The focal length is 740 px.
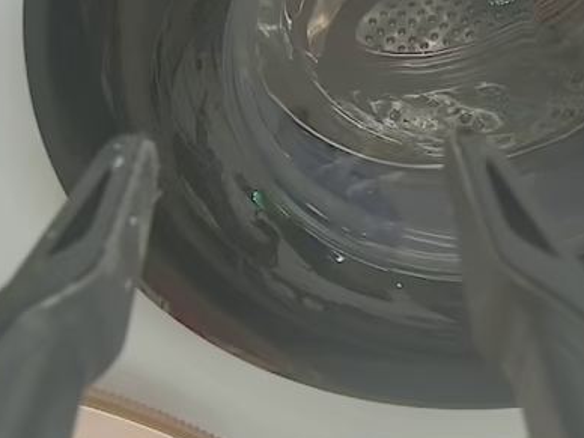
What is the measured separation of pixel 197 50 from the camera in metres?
0.40

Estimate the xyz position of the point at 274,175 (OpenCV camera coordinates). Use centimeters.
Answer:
(-1.1, -2.8, 46.6)

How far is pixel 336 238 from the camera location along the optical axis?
19.36 inches

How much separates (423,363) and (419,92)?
7.46 inches

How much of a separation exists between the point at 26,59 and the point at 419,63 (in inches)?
9.23

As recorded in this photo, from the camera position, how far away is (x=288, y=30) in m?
0.43

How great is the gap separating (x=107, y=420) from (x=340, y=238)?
216 millimetres

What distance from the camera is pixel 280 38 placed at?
42.6 centimetres

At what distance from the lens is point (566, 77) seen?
0.46 m

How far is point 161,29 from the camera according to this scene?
1.236 ft

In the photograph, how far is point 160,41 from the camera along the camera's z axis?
38.2cm

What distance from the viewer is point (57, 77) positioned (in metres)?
0.38

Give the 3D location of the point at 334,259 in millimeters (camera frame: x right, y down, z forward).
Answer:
(28, 26, 492)

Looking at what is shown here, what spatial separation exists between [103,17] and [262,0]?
88 millimetres

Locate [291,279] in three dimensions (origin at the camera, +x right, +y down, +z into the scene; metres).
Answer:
(-0.001, 0.038, 0.492)

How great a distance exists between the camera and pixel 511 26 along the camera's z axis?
43.7cm

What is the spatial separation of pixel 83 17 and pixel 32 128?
10.8cm
